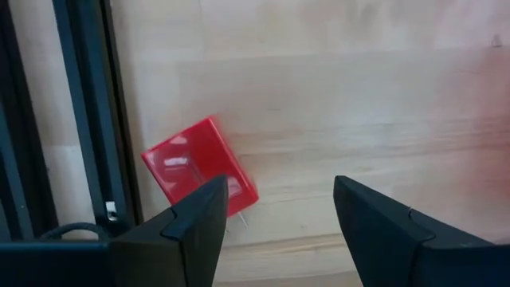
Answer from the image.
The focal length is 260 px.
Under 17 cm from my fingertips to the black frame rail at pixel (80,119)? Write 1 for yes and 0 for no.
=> 1
